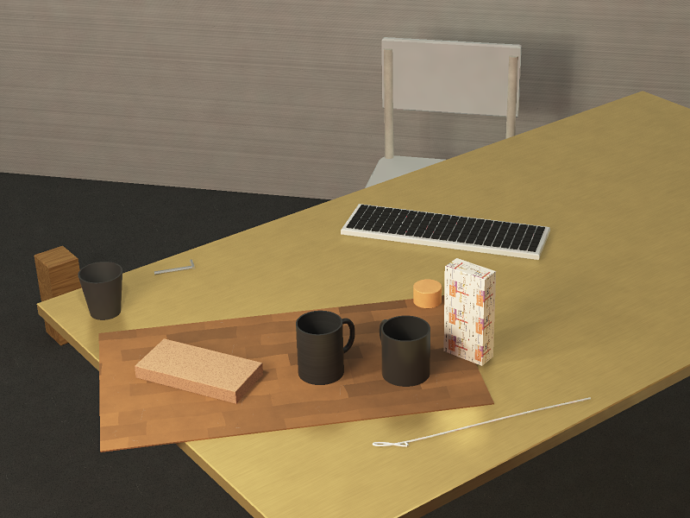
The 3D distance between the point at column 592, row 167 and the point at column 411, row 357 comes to 3.3 ft.
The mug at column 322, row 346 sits 7.6 ft from the camera.
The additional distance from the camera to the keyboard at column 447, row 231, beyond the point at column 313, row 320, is 1.5 ft.
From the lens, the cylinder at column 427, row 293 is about 8.4 ft away.
